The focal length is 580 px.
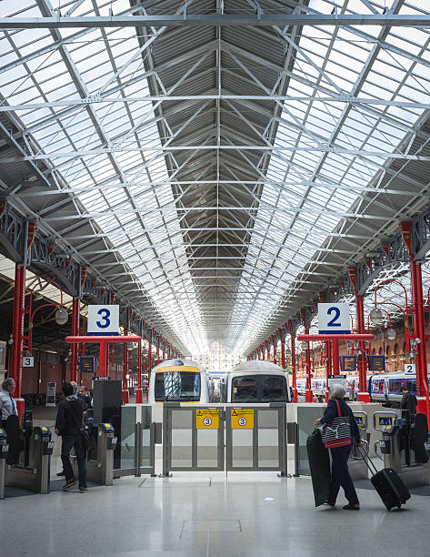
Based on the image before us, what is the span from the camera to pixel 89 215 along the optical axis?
81.5ft

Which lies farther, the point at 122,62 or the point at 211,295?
the point at 211,295

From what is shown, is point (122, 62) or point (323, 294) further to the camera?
point (323, 294)

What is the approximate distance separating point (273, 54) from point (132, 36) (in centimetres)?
489

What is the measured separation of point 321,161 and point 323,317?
7.09m

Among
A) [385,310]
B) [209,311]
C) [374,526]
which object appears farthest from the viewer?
[209,311]

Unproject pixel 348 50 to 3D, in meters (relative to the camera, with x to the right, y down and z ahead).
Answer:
(3.76, -6.40, 16.33)

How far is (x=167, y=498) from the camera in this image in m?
9.66

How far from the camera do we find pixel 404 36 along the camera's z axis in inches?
586

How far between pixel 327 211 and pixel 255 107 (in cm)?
708

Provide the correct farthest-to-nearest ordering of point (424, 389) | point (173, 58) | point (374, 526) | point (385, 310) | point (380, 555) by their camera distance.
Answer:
1. point (385, 310)
2. point (424, 389)
3. point (173, 58)
4. point (374, 526)
5. point (380, 555)

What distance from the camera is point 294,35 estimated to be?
1605 cm

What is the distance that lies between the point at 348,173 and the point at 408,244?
4.11m

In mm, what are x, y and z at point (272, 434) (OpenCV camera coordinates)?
(1171, 3189, 11883)

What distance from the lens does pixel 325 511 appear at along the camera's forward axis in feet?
28.2

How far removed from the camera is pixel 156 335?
76.1 metres

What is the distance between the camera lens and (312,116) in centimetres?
2077

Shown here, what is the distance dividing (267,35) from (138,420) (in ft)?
37.5

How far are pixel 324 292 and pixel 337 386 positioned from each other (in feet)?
118

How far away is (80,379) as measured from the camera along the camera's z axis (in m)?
32.2

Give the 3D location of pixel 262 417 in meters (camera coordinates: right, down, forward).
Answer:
(0.98, 2.87, 12.03)

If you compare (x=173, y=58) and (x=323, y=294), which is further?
(x=323, y=294)

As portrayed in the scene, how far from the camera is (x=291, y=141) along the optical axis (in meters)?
23.2
